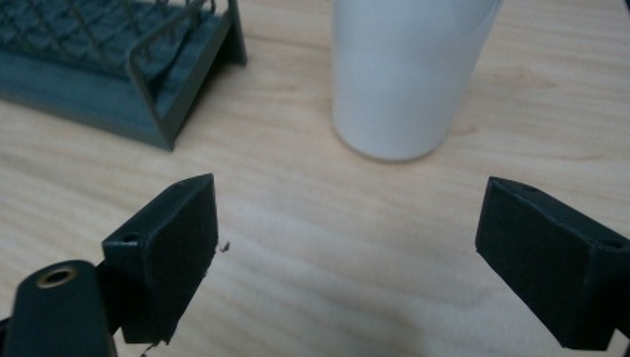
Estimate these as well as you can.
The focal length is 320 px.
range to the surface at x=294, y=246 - 5.8 inches
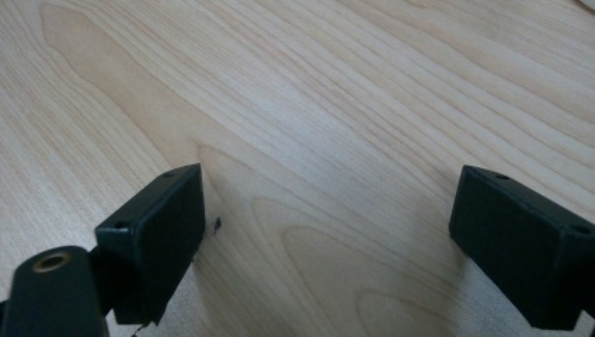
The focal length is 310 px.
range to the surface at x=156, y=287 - 2.6 inches
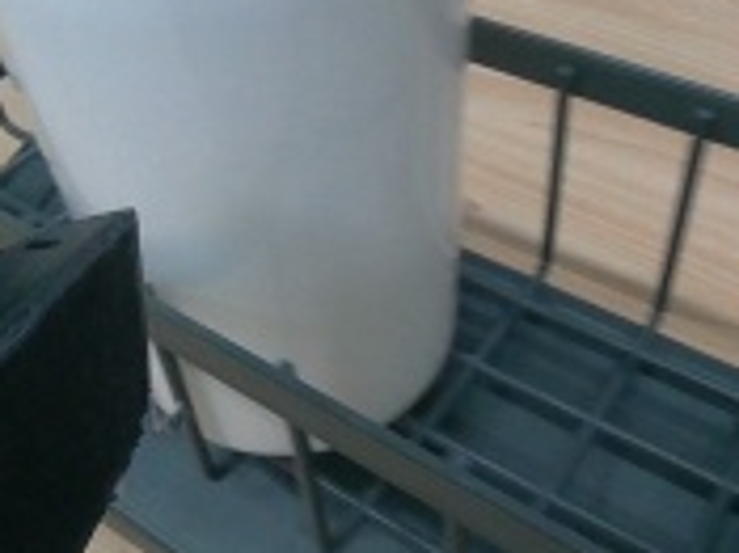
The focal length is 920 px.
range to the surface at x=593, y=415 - 7.2 inches
